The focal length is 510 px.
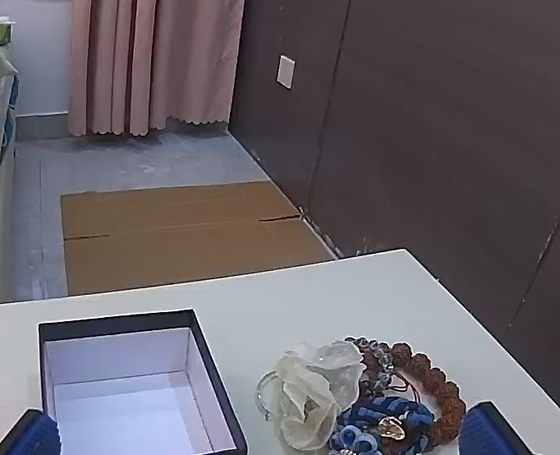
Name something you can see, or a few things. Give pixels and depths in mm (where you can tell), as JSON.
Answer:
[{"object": "blue braided bracelet", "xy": [372, 433]}, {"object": "white fabric flower", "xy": [310, 396], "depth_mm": 325}, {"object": "brown bead bracelet", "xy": [438, 392]}, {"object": "dark panelled wall", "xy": [548, 71], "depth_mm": 719}, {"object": "open black box", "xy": [142, 418], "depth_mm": 315}]

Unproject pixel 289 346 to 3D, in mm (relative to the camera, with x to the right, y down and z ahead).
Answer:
(8, 97, 405)

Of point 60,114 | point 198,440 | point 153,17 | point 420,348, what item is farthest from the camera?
point 60,114

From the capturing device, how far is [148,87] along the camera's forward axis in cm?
168.8

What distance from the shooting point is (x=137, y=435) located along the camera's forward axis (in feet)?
0.990

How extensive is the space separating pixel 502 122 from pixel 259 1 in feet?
3.753

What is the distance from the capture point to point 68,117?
5.464 feet

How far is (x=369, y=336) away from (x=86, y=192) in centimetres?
125.1

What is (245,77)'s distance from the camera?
1.828 metres

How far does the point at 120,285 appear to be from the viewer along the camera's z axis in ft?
3.696

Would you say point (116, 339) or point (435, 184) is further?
point (435, 184)

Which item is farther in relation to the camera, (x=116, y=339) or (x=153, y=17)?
(x=153, y=17)

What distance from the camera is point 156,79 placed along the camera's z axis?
5.586 feet

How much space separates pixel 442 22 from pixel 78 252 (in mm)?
1006

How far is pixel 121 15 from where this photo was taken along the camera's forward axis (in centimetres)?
151.8

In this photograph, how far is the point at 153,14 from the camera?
5.112ft

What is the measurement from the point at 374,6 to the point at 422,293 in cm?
87.0

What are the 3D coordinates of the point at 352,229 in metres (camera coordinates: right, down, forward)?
(0.187, 0.005, 1.294)
